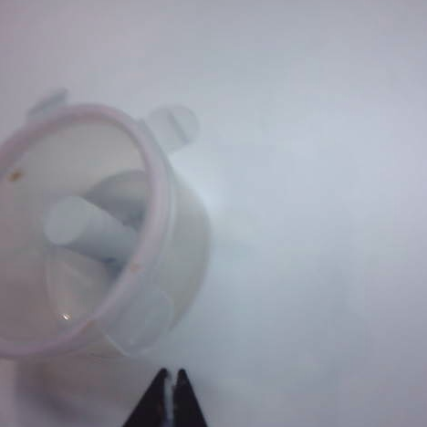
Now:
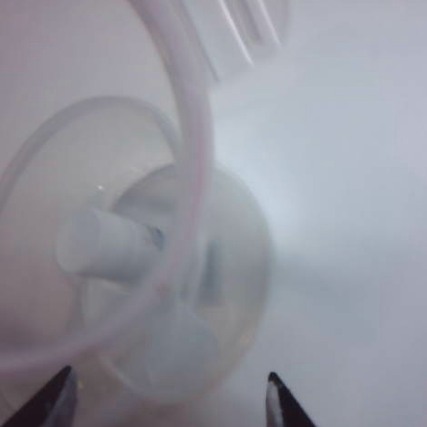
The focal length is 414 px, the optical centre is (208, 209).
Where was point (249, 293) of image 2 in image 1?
[181, 290]
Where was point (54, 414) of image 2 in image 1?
on the gripper
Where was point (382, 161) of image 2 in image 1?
[269, 194]
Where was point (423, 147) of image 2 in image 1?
[293, 185]
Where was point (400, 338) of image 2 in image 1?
[283, 307]
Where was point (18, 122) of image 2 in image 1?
out of view
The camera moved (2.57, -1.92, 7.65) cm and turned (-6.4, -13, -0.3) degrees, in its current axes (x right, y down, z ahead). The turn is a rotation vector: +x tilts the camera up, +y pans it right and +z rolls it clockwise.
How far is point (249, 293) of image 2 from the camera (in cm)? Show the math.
In image 1: (181, 290)
Lens distortion: small
Without the rotation = (181, 290) rotated by (6.4, 13, 0.3) degrees = (275, 243)
Disparity in y = 243 - 293 = -50 px
Pixels from centre = 243 - 209 = 34 px
Depth = (focal length * move down - pixels from centre * move ahead) / disparity = (414 * (-1.92) - 34 * 7.65) / (-50) = (-794.88 - 260.1) / (-50) = -1054.98 / (-50) = 21.1 cm
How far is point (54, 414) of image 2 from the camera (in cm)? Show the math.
In image 1: it moves with the camera, so can't triangulate
Depth by eye ≈ 8.6 cm
